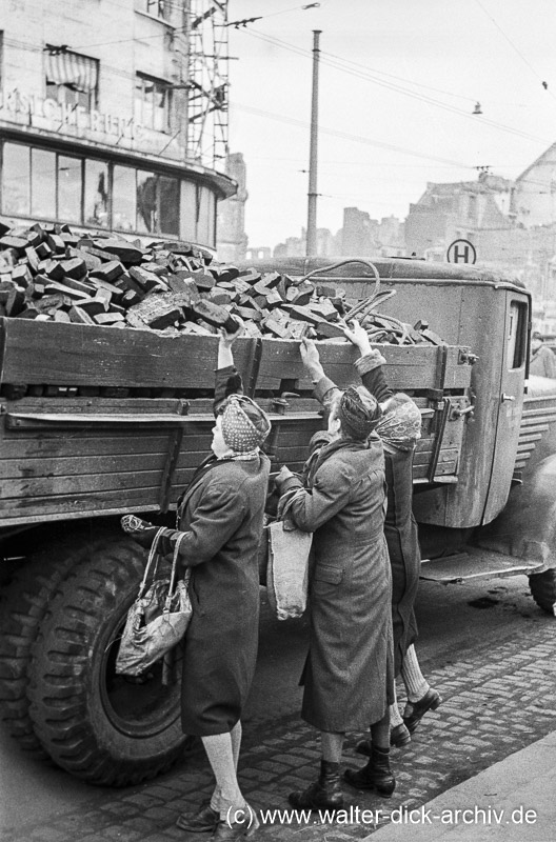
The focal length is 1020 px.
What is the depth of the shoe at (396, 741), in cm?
502.7
